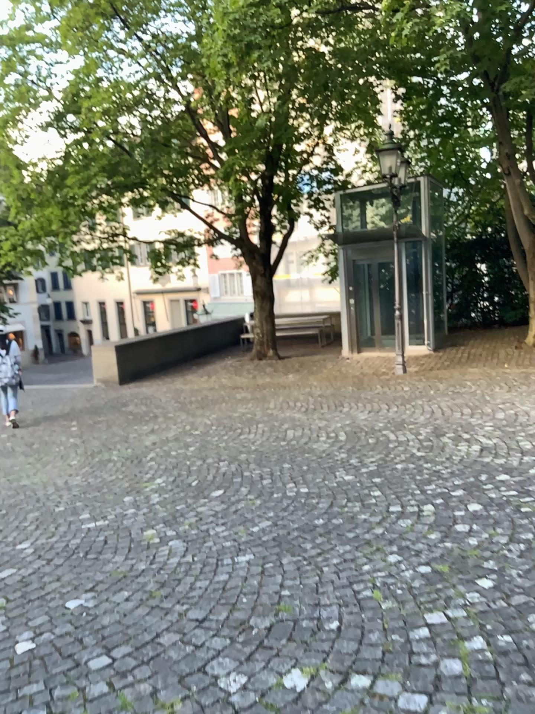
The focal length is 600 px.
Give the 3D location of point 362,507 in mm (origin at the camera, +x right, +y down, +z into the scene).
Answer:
(591, 974, 3674)

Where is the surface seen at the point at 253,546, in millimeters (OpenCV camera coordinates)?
(-70, 1093, 3307)

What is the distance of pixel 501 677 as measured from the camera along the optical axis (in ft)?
6.51

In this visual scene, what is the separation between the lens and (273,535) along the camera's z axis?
343 cm

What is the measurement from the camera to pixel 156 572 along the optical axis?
3.16 metres

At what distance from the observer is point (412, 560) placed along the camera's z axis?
287 centimetres

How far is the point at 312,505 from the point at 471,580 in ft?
4.51

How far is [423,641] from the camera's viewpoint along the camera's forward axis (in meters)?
2.21

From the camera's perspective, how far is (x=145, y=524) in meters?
3.92

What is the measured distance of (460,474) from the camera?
406 cm

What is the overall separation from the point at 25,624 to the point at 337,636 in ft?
4.78

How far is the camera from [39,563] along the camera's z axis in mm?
3479

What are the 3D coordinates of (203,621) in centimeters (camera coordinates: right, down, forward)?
(-27, 117, 256)

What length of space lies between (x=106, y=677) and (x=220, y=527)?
149cm

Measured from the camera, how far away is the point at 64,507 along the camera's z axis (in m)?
4.49
